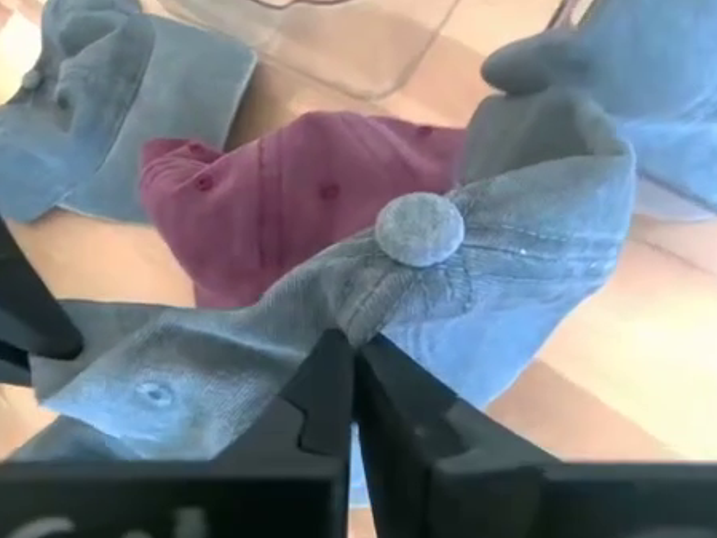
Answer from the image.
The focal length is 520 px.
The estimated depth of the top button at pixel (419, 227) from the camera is 11.4 centimetres.
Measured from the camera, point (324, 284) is 11.6 centimetres away.
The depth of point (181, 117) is 32.5 centimetres.
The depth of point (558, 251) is 12.7 centimetres.
